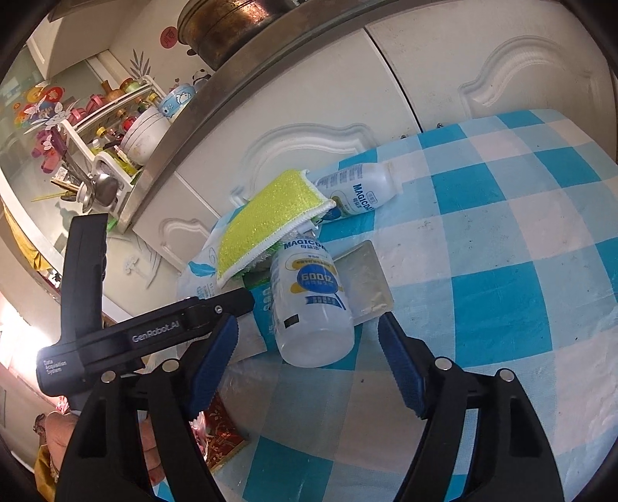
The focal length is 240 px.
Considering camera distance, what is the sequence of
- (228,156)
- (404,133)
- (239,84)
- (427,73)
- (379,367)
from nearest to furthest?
1. (379,367)
2. (427,73)
3. (239,84)
4. (404,133)
5. (228,156)

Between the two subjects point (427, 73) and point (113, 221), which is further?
point (113, 221)

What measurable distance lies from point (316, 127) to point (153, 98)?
708 millimetres

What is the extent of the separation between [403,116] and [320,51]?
12.8 centimetres

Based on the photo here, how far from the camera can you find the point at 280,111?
27.4 cm

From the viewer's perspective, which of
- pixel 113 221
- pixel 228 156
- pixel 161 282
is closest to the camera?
pixel 228 156

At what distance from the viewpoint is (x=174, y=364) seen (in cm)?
6.8

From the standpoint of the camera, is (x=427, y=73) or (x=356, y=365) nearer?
(x=356, y=365)

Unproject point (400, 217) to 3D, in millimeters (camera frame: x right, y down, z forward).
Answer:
(72, -31, 181)

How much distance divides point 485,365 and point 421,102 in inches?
11.01

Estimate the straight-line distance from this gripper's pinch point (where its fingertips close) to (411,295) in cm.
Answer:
6.1

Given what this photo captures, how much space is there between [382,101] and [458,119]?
10.0 cm

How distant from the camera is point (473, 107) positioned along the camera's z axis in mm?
198

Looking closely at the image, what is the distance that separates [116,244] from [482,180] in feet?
3.137

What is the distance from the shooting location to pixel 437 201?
0.166m

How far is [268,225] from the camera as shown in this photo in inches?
5.70

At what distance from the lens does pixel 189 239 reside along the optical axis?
570 millimetres

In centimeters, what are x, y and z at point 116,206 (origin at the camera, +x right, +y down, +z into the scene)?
(-57.7, -14.6, 52.2)

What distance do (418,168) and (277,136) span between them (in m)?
0.203

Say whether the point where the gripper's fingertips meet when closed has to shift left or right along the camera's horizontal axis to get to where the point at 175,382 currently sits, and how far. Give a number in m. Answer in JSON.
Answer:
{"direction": "left", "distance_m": 0.046}

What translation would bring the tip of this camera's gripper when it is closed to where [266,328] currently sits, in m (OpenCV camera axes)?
(-0.033, 0.016, 0.036)

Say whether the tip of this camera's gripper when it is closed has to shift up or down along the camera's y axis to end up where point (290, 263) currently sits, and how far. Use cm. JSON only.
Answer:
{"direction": "up", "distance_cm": 3.2}

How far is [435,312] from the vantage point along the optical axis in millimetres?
118

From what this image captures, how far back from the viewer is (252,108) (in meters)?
0.277

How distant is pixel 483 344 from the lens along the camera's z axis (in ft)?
0.293

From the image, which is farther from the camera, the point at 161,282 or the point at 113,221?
the point at 161,282

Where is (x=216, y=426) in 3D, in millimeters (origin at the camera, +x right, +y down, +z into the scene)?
(-66, 119, 124)
